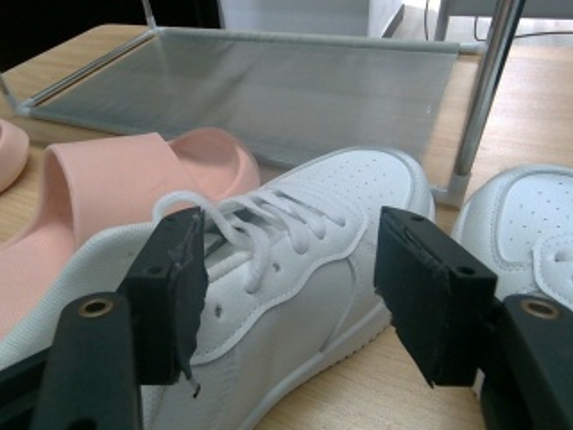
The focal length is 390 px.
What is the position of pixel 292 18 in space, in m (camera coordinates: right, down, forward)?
(0.026, -0.893, 1.770)

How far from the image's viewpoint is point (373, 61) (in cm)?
44.6

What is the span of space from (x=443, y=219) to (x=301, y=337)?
0.515 ft

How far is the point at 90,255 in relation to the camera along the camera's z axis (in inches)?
5.10

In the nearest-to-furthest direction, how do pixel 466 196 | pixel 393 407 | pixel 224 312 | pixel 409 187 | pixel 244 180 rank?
pixel 224 312 < pixel 393 407 < pixel 409 187 < pixel 244 180 < pixel 466 196

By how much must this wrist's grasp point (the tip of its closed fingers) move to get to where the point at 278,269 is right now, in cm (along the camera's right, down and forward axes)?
(-0.3, 1.3, 2.7)

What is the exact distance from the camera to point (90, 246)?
129 mm

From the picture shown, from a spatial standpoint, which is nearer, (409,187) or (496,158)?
(409,187)

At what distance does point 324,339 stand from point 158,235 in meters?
0.108

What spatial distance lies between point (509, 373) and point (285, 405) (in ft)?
0.467

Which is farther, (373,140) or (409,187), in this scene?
(373,140)

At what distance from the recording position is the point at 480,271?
0.074 metres

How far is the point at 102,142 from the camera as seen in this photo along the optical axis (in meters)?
0.237

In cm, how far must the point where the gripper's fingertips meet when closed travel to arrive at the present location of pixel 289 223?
4.7

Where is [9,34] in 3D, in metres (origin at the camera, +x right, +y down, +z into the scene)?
(-0.760, -0.495, 1.005)

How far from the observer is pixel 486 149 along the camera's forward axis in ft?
1.046

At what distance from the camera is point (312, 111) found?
14.91 inches

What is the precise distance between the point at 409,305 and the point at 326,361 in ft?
0.349

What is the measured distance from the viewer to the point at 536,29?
177.8 centimetres

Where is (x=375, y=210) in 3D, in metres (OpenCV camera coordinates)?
(0.042, -0.002, 0.193)

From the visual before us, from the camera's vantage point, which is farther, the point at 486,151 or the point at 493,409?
the point at 486,151

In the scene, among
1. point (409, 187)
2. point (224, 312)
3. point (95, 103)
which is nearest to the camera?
point (224, 312)

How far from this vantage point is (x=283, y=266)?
5.55 inches

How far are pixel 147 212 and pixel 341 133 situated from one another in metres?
0.197

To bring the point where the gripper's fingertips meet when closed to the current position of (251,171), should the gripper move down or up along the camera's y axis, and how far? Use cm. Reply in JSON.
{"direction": "up", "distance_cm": 3.7}

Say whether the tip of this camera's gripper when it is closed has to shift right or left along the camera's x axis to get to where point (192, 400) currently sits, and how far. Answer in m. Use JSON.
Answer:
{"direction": "left", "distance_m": 0.027}

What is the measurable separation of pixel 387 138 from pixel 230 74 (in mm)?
218
